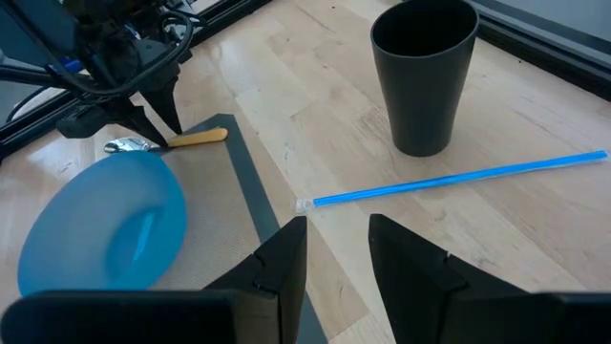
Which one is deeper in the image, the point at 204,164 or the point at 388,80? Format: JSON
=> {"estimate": "point at 204,164"}
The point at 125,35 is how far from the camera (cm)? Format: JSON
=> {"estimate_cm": 34.0}
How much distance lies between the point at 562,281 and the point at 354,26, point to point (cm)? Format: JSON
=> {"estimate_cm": 41.1}
